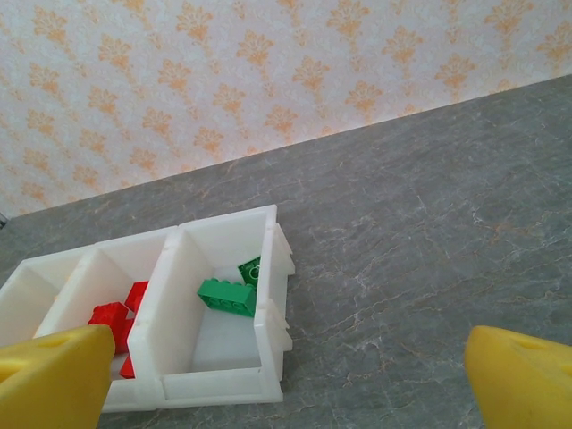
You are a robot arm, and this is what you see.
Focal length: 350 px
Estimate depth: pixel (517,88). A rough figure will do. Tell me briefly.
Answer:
I'd estimate 52 centimetres.
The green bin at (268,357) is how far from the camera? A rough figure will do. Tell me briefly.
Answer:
28 centimetres from the camera.
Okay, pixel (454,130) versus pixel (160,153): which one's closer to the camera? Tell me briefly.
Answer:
pixel (454,130)
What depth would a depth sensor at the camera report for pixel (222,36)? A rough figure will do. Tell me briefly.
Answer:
Approximately 52 centimetres.
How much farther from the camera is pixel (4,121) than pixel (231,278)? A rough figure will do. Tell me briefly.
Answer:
It's 22 centimetres farther away.
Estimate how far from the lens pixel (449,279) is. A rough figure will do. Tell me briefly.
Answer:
The depth is 34 centimetres.
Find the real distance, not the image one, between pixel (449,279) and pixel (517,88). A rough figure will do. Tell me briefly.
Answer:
~36 centimetres
